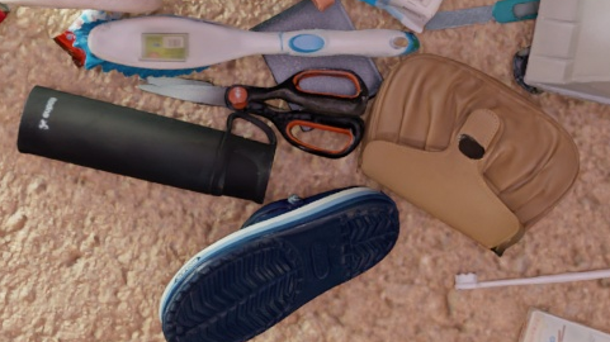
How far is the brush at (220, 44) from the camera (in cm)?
110.4
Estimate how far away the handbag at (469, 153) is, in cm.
111.6
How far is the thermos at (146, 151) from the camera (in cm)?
113.8
